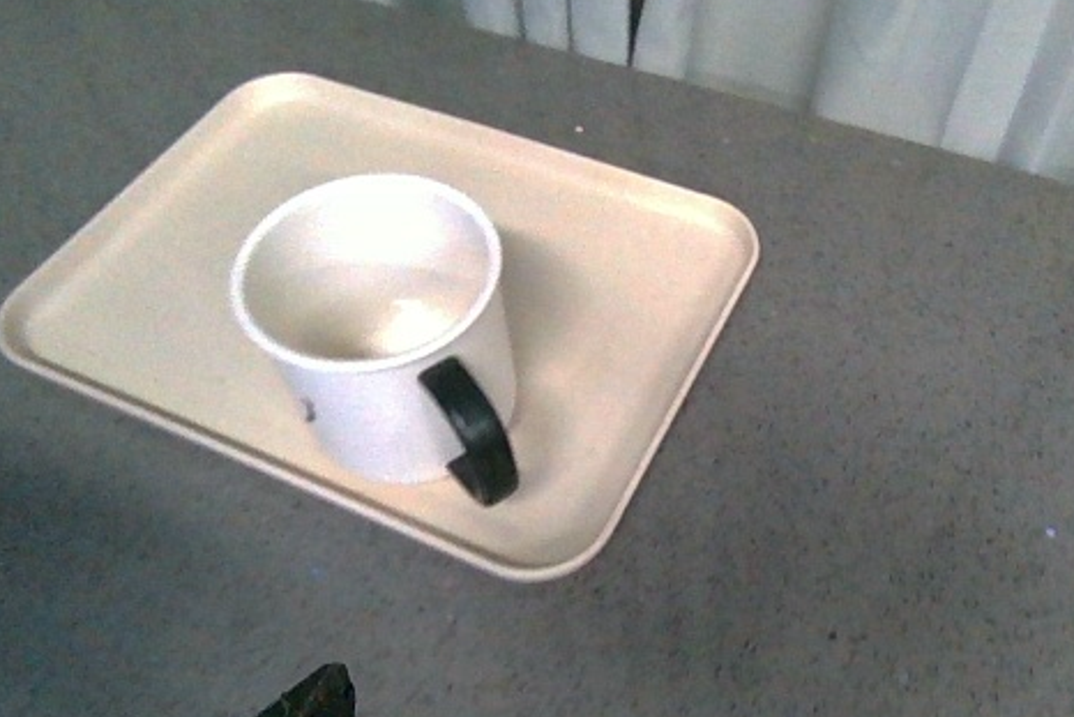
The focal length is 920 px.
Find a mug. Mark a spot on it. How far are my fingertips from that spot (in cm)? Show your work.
Where the fingertips would meet: pixel (732, 696), depth ≈ 10.0 cm
Mug: pixel (365, 282), depth ≈ 37.2 cm
Ahead = object depth - fingertip depth = 37.2 - 10.0 = 27.2 cm
Right of the fingertips ≈ -12.8 cm
Down from the fingertips ≈ -10.7 cm
Total distance = √(ahead² + right² + down²) = √(27.2² + (-12.8)² + (-10.7)²) = 31.9 cm
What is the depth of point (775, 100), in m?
0.532
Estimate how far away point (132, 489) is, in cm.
37.4
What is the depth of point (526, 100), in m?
0.518
